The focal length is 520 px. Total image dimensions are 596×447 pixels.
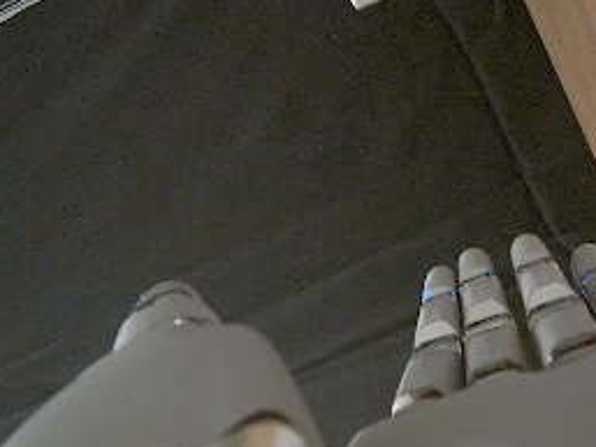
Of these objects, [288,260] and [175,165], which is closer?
[288,260]

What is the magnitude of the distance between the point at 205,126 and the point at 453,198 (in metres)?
0.375

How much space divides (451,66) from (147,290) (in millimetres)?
471

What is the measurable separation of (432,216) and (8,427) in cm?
57.1

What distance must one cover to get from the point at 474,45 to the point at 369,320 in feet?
1.166

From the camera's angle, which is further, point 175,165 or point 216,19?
point 216,19

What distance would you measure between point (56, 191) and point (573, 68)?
0.721 m

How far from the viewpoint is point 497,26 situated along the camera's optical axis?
639 mm

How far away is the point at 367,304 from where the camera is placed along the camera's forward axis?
584mm

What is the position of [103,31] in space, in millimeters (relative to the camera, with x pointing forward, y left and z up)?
(941, 294, 282)

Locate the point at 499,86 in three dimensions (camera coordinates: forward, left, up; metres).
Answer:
(0.608, -0.252, 0.157)

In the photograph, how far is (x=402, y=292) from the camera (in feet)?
1.873

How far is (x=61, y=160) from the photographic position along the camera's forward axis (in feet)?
2.848

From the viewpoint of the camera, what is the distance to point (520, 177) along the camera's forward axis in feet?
1.826

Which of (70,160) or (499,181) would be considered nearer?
(499,181)

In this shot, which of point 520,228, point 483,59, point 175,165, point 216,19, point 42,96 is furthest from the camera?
point 42,96

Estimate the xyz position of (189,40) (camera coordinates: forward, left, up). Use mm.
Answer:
(857, 151, 254)

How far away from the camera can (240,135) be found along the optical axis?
2.461 ft

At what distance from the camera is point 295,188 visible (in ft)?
2.230

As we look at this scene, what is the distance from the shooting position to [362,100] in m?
0.686

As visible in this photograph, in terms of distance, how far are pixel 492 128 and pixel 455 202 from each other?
0.326ft

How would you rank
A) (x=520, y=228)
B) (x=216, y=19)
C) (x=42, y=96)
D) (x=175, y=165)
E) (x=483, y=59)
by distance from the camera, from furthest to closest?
(x=42, y=96) → (x=216, y=19) → (x=175, y=165) → (x=483, y=59) → (x=520, y=228)

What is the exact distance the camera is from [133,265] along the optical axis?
0.742 metres
